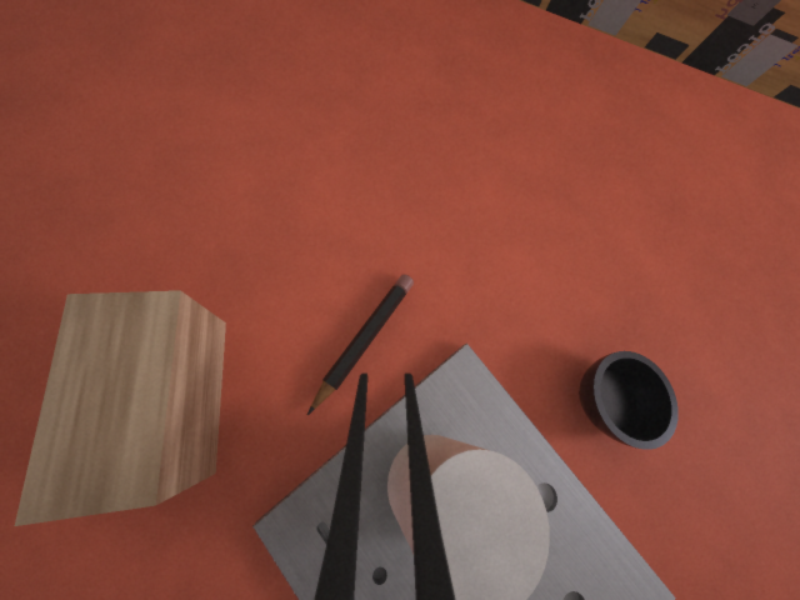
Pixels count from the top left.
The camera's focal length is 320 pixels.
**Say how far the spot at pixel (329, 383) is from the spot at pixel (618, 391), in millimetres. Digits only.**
177

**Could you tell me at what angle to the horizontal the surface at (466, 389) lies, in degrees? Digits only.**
0

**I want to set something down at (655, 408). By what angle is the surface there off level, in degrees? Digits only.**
75

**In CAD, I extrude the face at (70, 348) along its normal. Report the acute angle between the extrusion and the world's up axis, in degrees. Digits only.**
0

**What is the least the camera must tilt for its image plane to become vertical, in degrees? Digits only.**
69

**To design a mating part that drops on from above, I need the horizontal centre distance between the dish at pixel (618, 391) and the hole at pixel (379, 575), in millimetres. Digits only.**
163

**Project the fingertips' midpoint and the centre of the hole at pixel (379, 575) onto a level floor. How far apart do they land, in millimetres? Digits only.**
86

